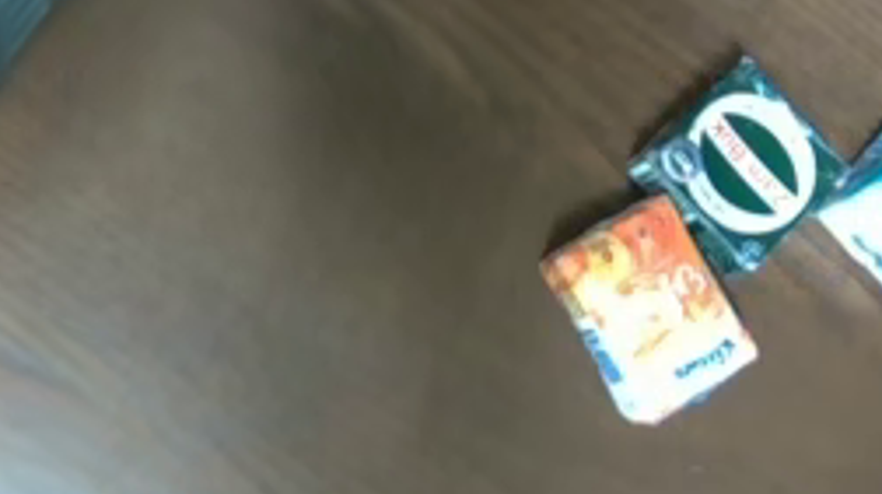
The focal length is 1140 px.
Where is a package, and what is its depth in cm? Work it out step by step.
Pixel: (635, 282)
Edges: (599, 225), (698, 398)
Apparent size = √((698 - 599)² + (398 - 225)²) = 199 px
Physical size ≈ 7.6 cm
Depth = focal length · physical size / apparent size = 1140 · 7.6 / 199 = 43.5 cm
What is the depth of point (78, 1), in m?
0.44
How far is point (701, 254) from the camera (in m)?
0.45
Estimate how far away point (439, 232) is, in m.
0.45
